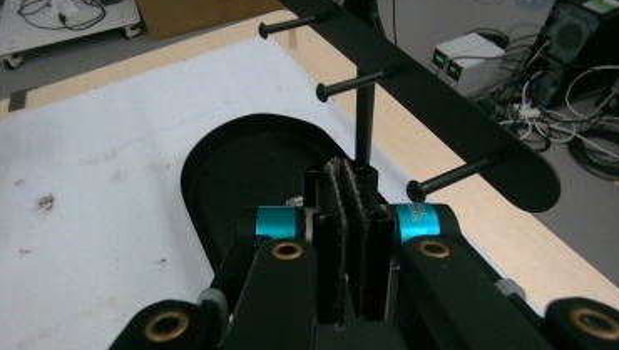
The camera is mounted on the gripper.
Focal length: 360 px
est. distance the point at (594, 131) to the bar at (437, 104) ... 145cm.
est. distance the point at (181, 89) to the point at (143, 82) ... 6cm.
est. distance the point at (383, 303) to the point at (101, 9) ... 221cm.
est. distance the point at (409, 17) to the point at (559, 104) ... 90cm.
